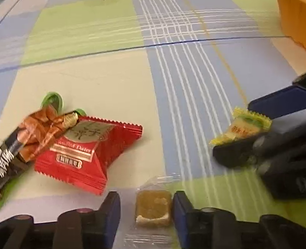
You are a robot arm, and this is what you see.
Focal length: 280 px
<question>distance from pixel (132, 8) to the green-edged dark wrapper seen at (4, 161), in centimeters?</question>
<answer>I get 28.9 centimeters.</answer>
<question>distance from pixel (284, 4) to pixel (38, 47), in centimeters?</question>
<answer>I get 29.6 centimeters.</answer>
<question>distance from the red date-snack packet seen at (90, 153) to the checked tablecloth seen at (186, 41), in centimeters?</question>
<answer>I get 19.7 centimeters.</answer>
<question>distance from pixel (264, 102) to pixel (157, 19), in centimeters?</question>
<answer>I get 20.4 centimeters.</answer>
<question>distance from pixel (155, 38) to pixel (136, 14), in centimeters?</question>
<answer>I get 7.5 centimeters.</answer>
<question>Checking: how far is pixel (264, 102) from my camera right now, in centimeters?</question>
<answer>I'd say 20.0 centimeters.</answer>
